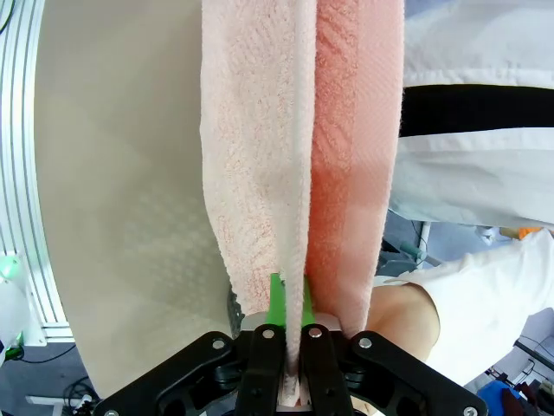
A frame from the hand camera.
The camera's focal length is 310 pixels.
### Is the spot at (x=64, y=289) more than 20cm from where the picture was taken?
Yes

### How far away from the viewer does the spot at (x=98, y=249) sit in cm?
~45.2cm

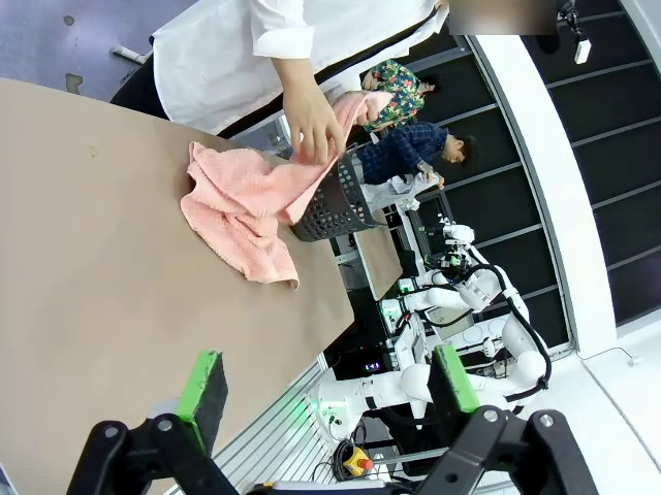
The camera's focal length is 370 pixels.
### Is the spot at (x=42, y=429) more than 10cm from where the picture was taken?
Yes

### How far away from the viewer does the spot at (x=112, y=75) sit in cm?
~163.5cm

